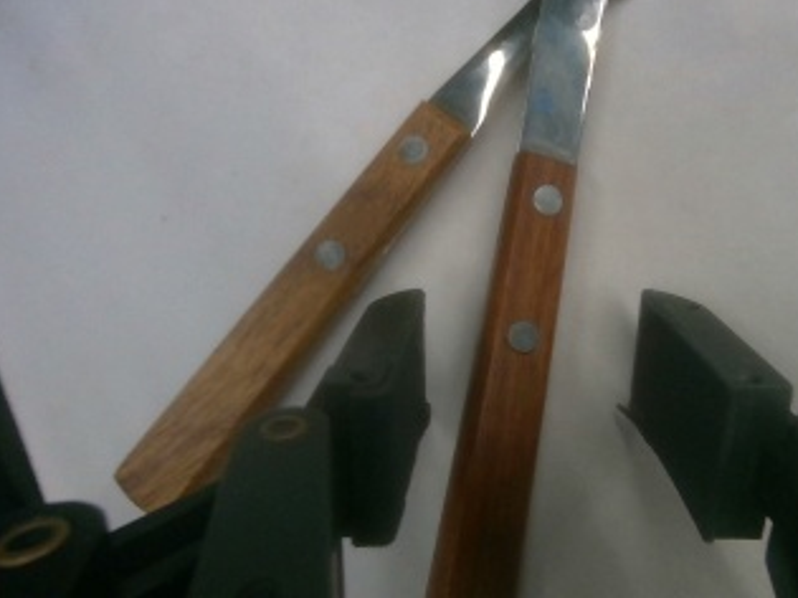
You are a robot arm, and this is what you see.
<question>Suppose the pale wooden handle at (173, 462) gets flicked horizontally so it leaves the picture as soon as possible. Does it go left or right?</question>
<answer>left</answer>
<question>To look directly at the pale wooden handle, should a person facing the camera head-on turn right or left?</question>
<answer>right</answer>
